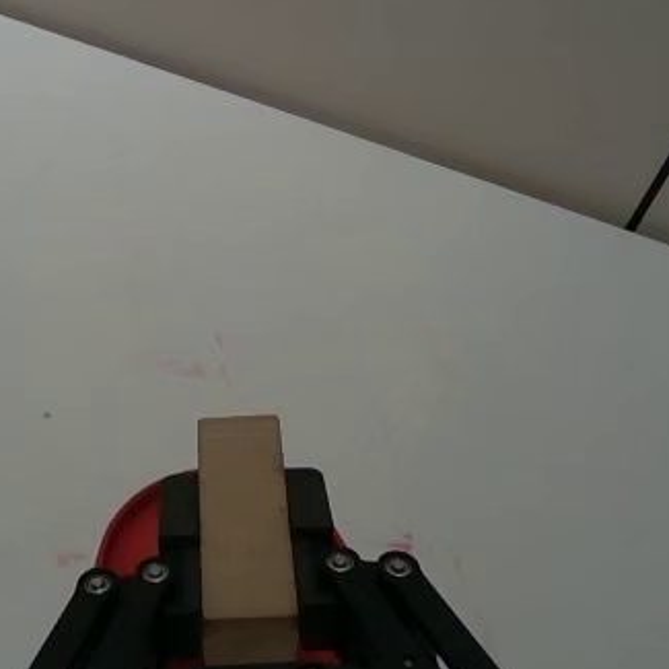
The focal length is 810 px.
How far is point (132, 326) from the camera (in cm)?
28.1
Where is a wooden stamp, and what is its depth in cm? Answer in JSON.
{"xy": [243, 536], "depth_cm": 15.0}
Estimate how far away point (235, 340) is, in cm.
28.6
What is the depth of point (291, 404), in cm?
27.1
